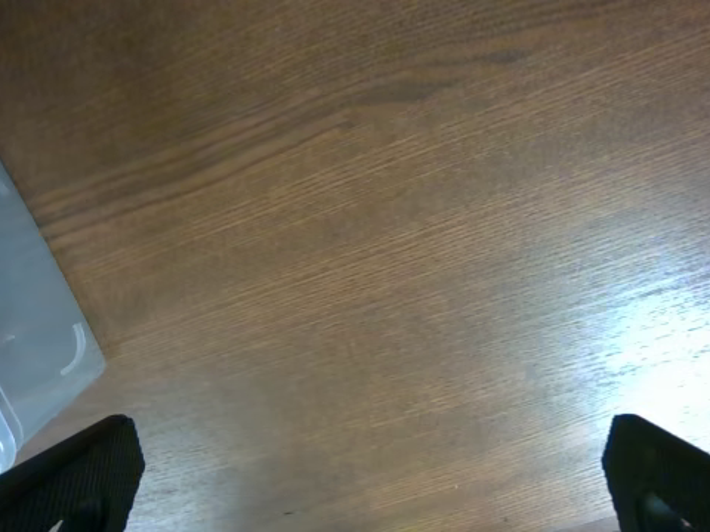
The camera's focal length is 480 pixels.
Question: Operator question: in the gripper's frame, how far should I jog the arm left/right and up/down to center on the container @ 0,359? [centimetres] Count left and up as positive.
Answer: +18.1, -6.9

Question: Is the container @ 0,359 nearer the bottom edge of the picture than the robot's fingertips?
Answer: no

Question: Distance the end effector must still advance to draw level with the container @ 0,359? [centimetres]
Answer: 12.1

